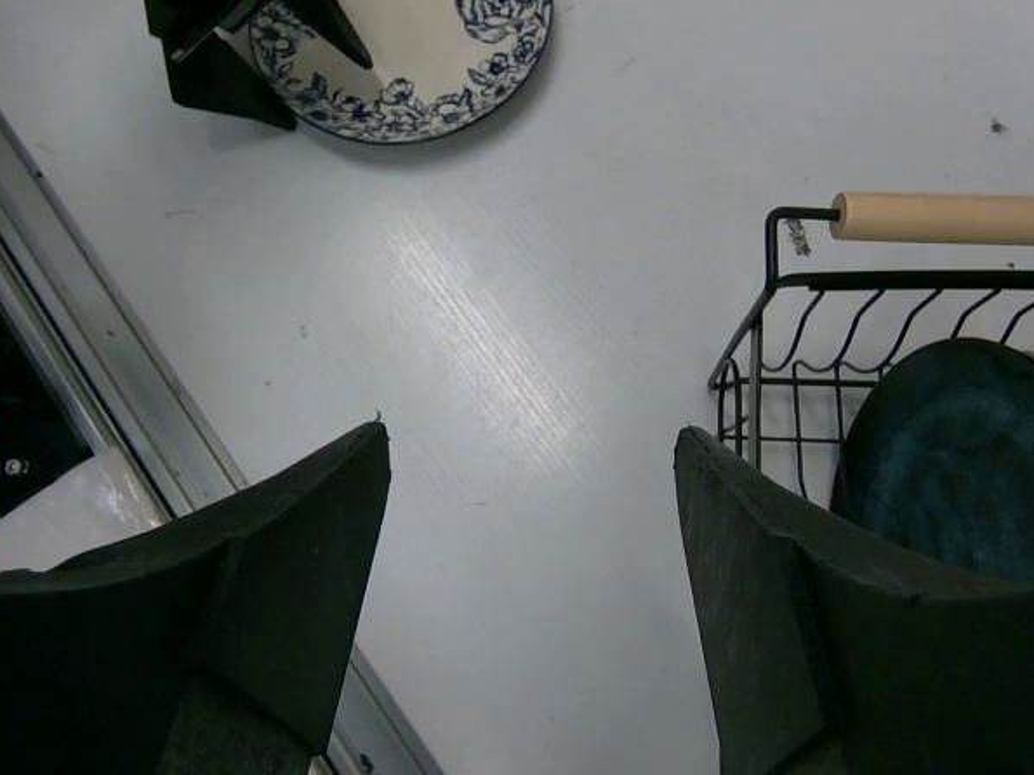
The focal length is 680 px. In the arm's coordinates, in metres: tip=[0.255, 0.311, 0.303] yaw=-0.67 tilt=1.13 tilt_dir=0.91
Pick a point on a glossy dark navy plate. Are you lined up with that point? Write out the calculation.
Glossy dark navy plate: at (967, 466)
Spot straight below the gripper: (560, 503)
Error right in the image ≈ 0.199 m
Error up in the image ≈ 0.013 m
Image right, in the arm's axes = (cos(yaw), sin(yaw)) = (cos(-0.67), sin(-0.67)) = (0.784, -0.621)
Image up, in the arm's axes = (-sin(yaw), cos(yaw)) = (0.621, 0.784)
Move = error right × image right + error up × image up = 0.199 × (0.784, -0.621) + 0.013 × (0.621, 0.784) = (0.164, -0.113) m
Target = tip + move = (0.255, 0.311) + (0.164, -0.113) = (0.419, 0.198) m
Length of the move = √(0.164² + (-0.113)²) = 0.199 m
Lined up (within 0.02 m)? 0.199 ≥ 0.02, so no
